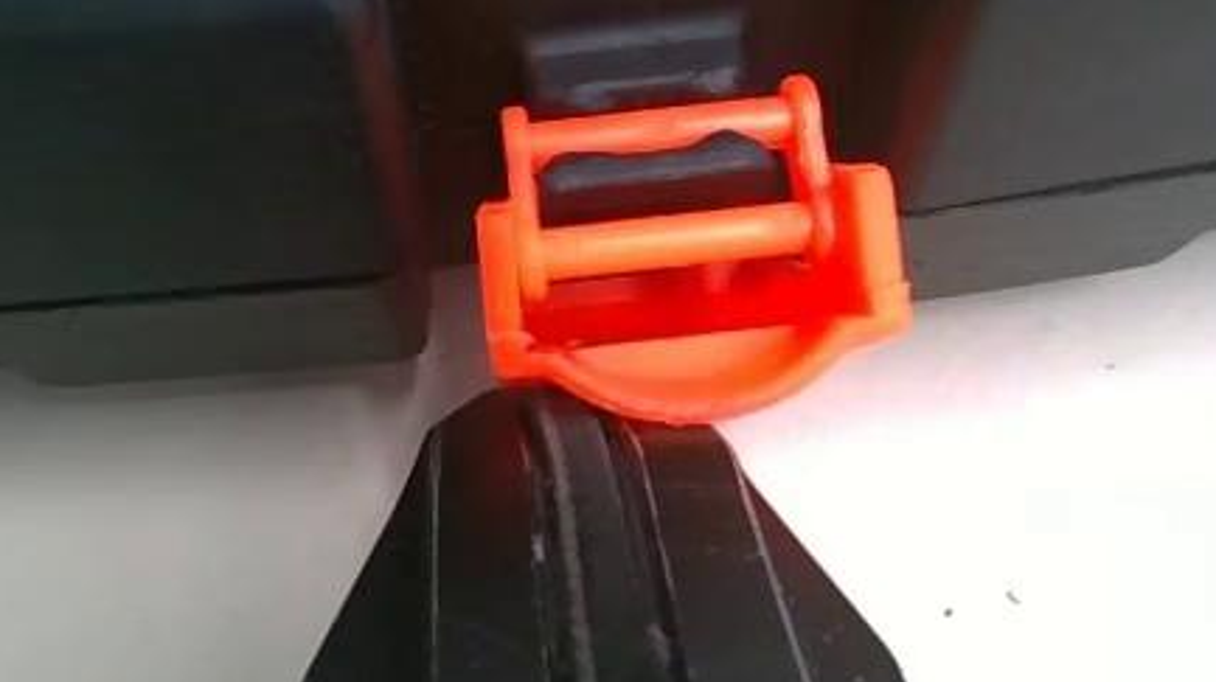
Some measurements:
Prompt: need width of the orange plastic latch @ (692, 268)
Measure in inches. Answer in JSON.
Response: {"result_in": 1}

